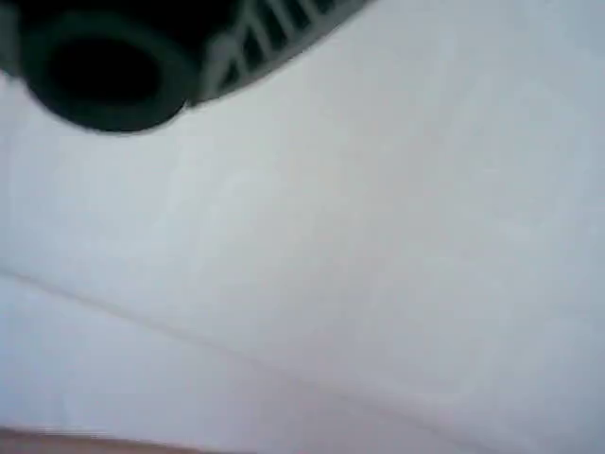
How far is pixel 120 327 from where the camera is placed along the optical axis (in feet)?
1.088

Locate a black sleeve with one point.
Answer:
(104, 80)

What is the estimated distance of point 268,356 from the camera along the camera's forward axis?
32.2 cm

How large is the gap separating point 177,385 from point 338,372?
0.120m

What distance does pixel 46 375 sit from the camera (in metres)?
0.325

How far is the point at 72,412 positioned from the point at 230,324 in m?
0.132

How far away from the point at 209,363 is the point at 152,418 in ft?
0.182

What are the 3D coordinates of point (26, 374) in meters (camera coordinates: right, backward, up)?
(-0.205, -0.326, -0.117)

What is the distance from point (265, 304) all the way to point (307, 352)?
1.89 inches

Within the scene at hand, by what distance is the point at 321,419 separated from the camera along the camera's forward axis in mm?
311

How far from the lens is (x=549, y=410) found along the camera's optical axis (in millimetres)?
304

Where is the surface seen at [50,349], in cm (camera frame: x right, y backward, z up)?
(-18.9, -33.0, -9.9)

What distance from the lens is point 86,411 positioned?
1.046 ft

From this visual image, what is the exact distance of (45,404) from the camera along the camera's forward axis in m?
0.321

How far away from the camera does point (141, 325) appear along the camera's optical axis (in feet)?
1.087
